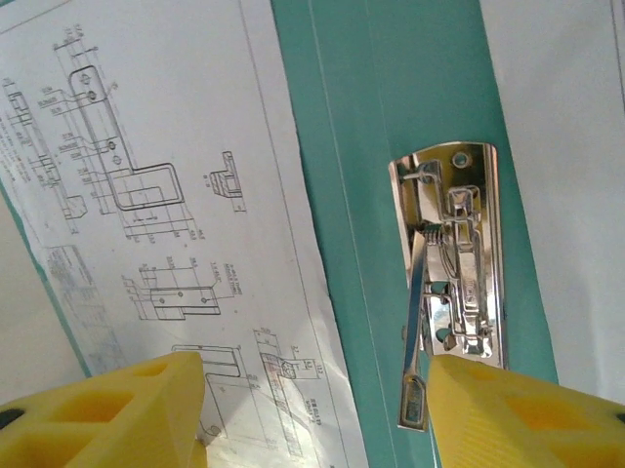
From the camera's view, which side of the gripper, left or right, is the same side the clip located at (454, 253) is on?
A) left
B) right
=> B)
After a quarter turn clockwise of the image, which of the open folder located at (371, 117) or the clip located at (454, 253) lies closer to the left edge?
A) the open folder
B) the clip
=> B)
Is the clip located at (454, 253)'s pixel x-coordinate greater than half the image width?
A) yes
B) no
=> A)
